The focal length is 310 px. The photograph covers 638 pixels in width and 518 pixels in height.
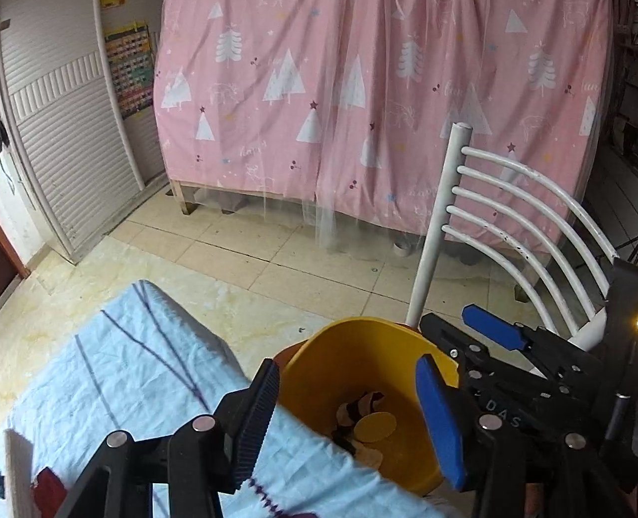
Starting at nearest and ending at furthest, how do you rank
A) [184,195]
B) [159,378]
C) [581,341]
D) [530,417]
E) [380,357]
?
[530,417], [159,378], [581,341], [380,357], [184,195]

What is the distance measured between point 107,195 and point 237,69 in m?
1.270

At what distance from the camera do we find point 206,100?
4.103 ft

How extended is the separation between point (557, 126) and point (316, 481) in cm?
118.9

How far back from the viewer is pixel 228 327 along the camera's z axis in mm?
1175

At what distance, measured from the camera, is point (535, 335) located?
185 millimetres

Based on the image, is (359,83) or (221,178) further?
(221,178)

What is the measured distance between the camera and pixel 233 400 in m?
0.087

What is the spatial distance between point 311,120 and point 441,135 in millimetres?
497

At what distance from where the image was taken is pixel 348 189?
1.197 meters

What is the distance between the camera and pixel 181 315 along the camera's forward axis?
296mm

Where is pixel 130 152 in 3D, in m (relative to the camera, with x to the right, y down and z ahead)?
(-1.332, -0.774, 1.762)

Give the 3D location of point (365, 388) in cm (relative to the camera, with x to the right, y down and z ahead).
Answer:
(7.4, 21.3, 47.1)

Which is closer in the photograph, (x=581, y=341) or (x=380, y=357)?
(x=581, y=341)

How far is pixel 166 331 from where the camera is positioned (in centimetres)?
26.4

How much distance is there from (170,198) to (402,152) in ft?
5.377

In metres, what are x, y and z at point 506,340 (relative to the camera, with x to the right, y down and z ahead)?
(0.141, 0.059, 0.193)

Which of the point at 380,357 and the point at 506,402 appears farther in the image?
the point at 380,357

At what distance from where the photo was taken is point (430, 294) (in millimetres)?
1232

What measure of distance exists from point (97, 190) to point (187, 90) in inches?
38.03

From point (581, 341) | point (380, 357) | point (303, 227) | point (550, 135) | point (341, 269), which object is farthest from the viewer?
point (303, 227)

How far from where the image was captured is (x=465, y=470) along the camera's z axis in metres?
0.055

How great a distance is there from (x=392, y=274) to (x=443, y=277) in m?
0.233
